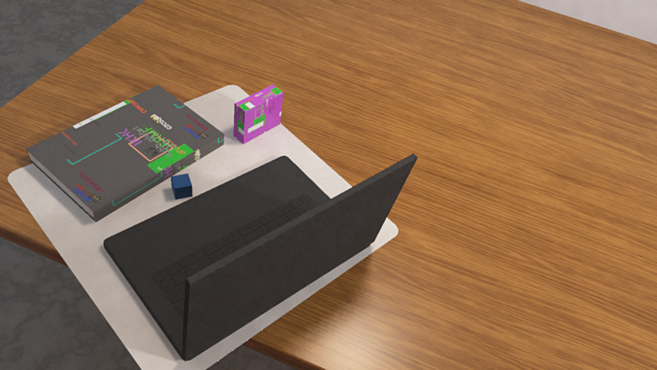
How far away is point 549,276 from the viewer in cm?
86.9

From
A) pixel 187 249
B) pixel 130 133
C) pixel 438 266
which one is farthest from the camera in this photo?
pixel 130 133

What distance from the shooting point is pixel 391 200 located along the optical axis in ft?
2.498

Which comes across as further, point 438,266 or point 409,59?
point 409,59

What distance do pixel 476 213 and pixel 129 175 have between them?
54.3cm

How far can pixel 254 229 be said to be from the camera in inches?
32.79

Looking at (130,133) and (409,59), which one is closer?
(130,133)

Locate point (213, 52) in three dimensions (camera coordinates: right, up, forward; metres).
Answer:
(-0.226, 0.259, 1.130)

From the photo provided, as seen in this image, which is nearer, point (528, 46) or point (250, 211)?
point (250, 211)

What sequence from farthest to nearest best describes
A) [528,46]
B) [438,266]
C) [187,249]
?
[528,46] > [438,266] > [187,249]

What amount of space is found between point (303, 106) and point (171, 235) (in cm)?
37.1

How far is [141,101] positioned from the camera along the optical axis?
3.175 feet

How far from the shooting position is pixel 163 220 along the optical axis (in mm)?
822

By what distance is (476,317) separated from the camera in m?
0.801

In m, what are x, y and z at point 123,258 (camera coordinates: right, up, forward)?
(-0.273, -0.097, 0.770)

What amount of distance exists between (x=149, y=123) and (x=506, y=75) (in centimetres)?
73.7

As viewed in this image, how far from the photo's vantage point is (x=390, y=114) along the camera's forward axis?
107.8cm

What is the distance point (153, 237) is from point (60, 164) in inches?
7.46

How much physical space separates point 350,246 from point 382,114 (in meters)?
0.363

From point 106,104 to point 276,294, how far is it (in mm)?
489

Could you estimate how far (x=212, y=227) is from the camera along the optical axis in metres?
0.826

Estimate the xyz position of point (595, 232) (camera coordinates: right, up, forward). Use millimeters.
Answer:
(436, -77, 945)

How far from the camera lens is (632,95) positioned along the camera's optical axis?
123.9 centimetres
